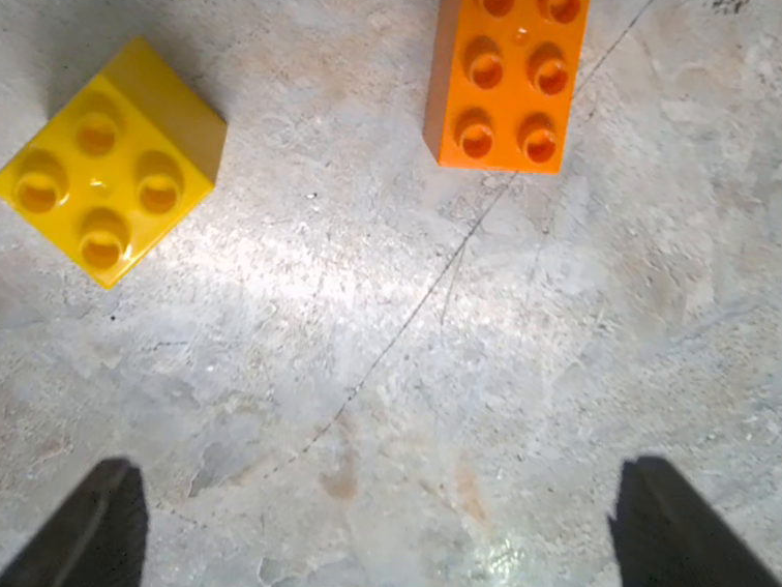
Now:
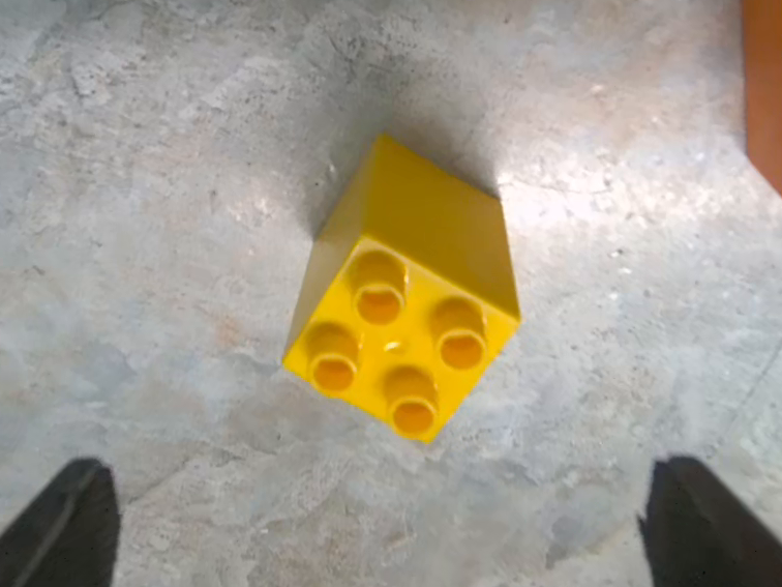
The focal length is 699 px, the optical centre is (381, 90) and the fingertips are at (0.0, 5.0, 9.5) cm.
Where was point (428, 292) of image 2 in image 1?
[141, 141]
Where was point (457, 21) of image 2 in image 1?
out of view
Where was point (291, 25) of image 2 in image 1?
out of view
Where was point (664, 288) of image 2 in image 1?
[342, 234]
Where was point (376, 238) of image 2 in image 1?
[105, 81]
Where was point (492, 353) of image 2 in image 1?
[184, 208]
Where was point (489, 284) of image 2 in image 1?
[195, 153]
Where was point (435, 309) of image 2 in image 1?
[144, 157]
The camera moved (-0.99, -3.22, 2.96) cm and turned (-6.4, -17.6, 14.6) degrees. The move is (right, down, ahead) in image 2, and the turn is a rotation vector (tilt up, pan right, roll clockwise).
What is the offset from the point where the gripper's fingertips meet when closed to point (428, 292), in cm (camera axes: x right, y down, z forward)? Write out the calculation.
Match in image 1: (141, 141)
Lens distortion: small
Corrected for the turn = (141, 141) rotated by (6.4, 17.6, -14.6) degrees = (373, 91)
Disparity in y = 91 - 292 = -201 px
Pixels from centre = 91 - 90 = 1 px
Depth = (focal length * move down - pixels from centre * move ahead) / disparity = (699 * (-3.22) - 1 * 2.96) / (-201) = (-2250.78 - 2.96) / (-201) = -2253.74 / (-201) = 11.2 cm
Right of the camera ≈ 0.8 cm
Down from the camera ≈ 3.0 cm
From the fingertips = (right, down, depth) - fingertips = (0.8, 3.0, 11.2) - (0.0, 5.0, 9.5) = (0.8, -2.0, 1.7) cm
If I closed now, would that point be between the fingertips? no
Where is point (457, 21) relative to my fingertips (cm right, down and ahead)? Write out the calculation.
Match in image 1: out of view, so can't triangulate
Estimated depth ≈ 14.2 cm
Right of the camera = (x - centre x) * depth / focal length = (457 - 381) * 14.2 / 699 = 1.5 cm
Down from the camera = (y - centre y) * depth / focal length = (21 - 90) * 14.2 / 699 = -1.4 cm
From the fingertips = (right, down, depth) - fingertips = (1.5, -1.4, 14.2) - (0.0, 5.0, 9.5) = (1.5, -6.4, 4.7) cm
If I closed now, would that point be between the fingertips? no
